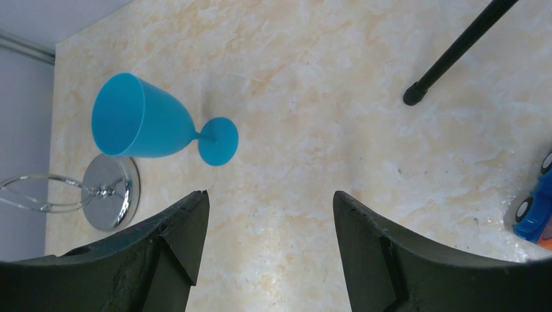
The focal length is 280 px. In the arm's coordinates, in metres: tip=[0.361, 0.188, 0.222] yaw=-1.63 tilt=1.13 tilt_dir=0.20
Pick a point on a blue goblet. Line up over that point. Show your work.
Blue goblet: pixel (142, 123)
Where the gripper would land: (353, 205)
Gap right in the image ≈ -0.152 m
Gap up in the image ≈ 0.072 m
Image right, in the arm's axes = (cos(yaw), sin(yaw)) = (cos(-1.63), sin(-1.63)) = (-0.059, -0.998)
Image up, in the arm's axes = (-sin(yaw), cos(yaw)) = (0.998, -0.059)
Move = gap right × image right + gap up × image up = -0.152 × (-0.059, -0.998) + 0.072 × (0.998, -0.059) = (0.081, 0.147) m
Goal = tip + move = (0.361, 0.188) + (0.081, 0.147) = (0.442, 0.335) m
Length of the move = √(0.081² + 0.147²) = 0.168 m
Lined up before moving (within 0.02 m)? 0.168 ≥ 0.02, so no
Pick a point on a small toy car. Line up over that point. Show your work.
Small toy car: pixel (534, 214)
Where the gripper would land: (353, 205)
Gap right in the image ≈ 0.155 m
Gap up in the image ≈ -0.010 m
Image right, in the arm's axes = (cos(yaw), sin(yaw)) = (cos(-1.63), sin(-1.63)) = (-0.059, -0.998)
Image up, in the arm's axes = (-sin(yaw), cos(yaw)) = (0.998, -0.059)
Move = gap right × image right + gap up × image up = 0.155 × (-0.059, -0.998) + (-0.010) × (0.998, -0.059) = (-0.019, -0.154) m
Goal = tip + move = (0.361, 0.188) + (-0.019, -0.154) = (0.342, 0.034) m
Length of the move = √((-0.019)² + (-0.154)²) = 0.155 m
Lined up before moving (within 0.02 m)? 0.155 ≥ 0.02, so no
